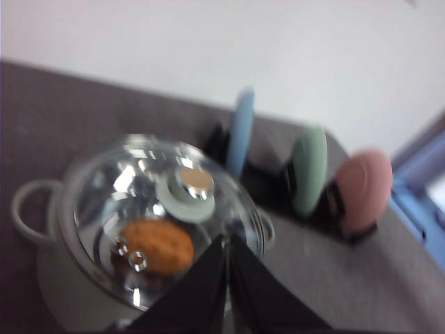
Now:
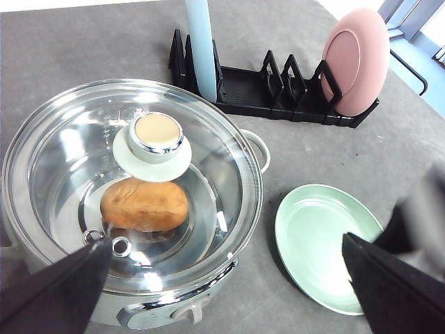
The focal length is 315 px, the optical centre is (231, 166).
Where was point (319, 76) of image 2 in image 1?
[327, 193]
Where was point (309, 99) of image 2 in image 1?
[316, 208]
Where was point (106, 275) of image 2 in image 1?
on the gripper
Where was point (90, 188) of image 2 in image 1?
[113, 220]
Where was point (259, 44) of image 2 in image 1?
[281, 158]
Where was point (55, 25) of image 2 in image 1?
[126, 97]
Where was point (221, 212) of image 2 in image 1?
hidden
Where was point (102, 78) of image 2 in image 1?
hidden
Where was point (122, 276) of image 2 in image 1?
on the gripper
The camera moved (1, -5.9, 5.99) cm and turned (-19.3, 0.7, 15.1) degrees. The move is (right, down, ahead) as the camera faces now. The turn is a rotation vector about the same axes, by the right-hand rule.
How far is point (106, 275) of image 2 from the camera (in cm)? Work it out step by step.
Match in image 1: it moves with the camera, so can't triangulate
Estimated depth ≈ 9.8 cm
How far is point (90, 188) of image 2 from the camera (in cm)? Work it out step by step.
Match in image 1: (113, 220)
Lens distortion: small
Without the rotation = (113, 220) rotated by (19.3, -0.7, -15.1) degrees = (115, 143)
Shift in y = 143 − 188 = -45 px
Pixels from centre = 143 − 166 = -23 px
Depth = (focal length × move down − pixels from centre × move ahead) ÷ shift = (315 × (-5.9) − (-23) × 5.99) ÷ (-45) = (-1858.5 − (-137.77)) ÷ (-45) = -1720.73 ÷ (-45) = 38.2 cm
